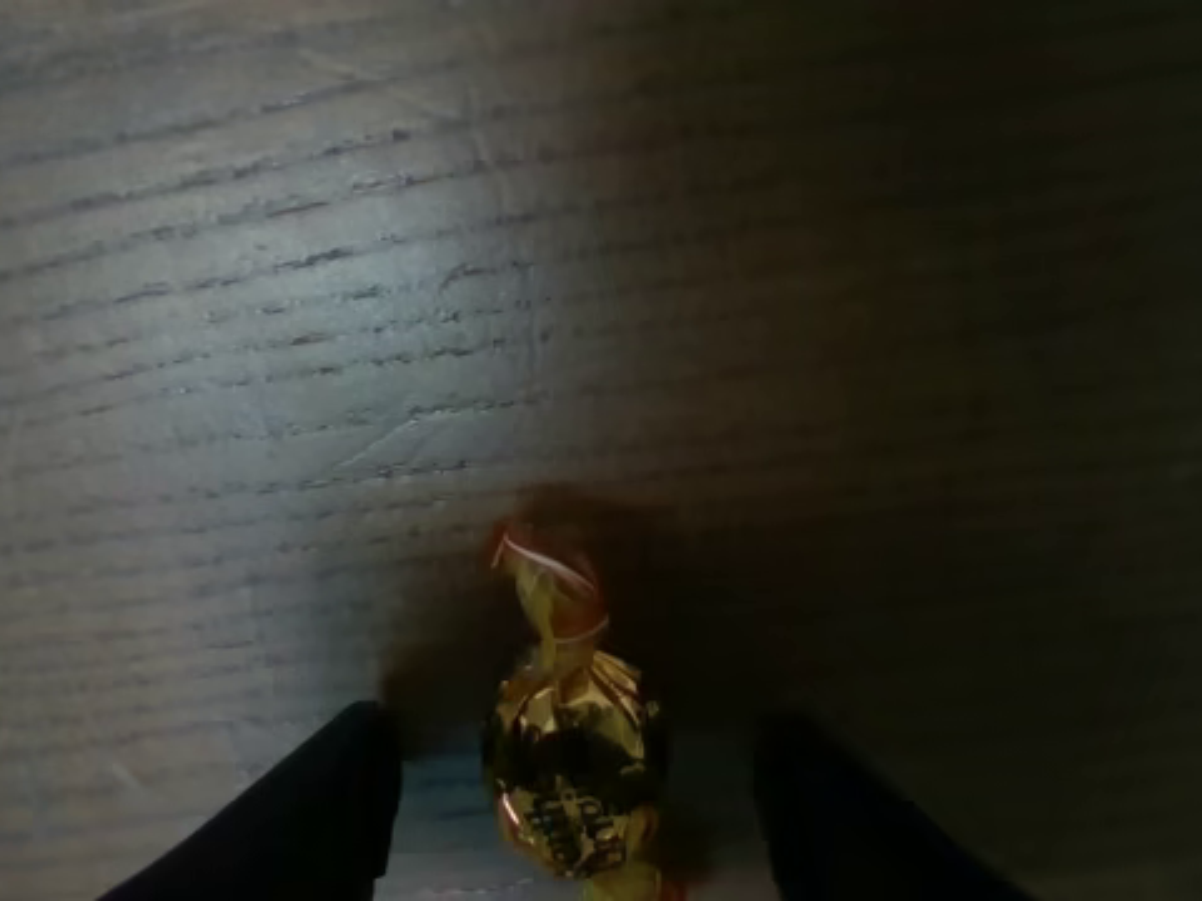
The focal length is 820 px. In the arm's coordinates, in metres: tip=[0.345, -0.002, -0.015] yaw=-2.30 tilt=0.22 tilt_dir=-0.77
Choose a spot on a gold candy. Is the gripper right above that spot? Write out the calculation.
Gold candy: pixel (574, 749)
Where the gripper would land: (591, 710)
Error right in the image ≈ -0.002 m
Error up in the image ≈ 0.005 m (measured parallel to the ground, though from here the point appears below the landing spot)
Image right, in the arm's axes = (cos(yaw), sin(yaw)) = (cos(-2.30), sin(-2.30)) = (-0.666, -0.746)
Image up, in the arm's axes = (-sin(yaw), cos(yaw)) = (0.746, -0.666)
Move = error right × image right + error up × image up = -0.002 × (-0.666, -0.746) + 0.005 × (0.746, -0.666) = (0.005, -0.002) m
New position = tip + move = (0.345, -0.002) + (0.005, -0.002) = (0.350, -0.004) m
Distance to move = √(0.005² + (-0.002)²) = 0.005 m
Lined up (within 0.02 m)? 0.005 < 0.02, so yes
